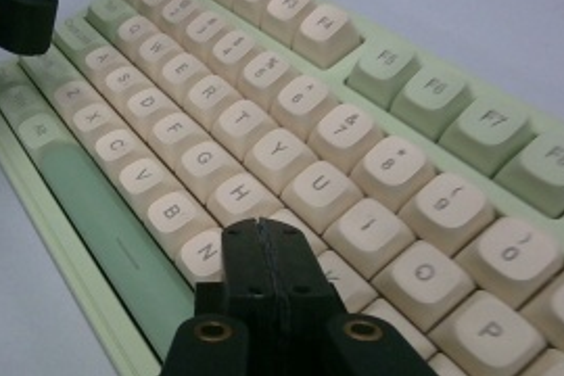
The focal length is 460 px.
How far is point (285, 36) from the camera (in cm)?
17.0
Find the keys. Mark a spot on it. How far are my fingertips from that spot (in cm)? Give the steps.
Where the fingertips would meet: at (254, 253), depth ≈ 11.2 cm
Keys: at (278, 134), depth ≈ 14.5 cm
Ahead = object depth - fingertip depth = 14.5 - 11.2 = 3.3 cm
Right of the fingertips ≈ 1.0 cm
Down from the fingertips ≈ -3.6 cm
Total distance = √(ahead² + right² + down²) = √(3.3² + 1.0² + (-3.6)²) = 5.0 cm
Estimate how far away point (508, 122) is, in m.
0.122
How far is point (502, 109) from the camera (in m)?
0.124
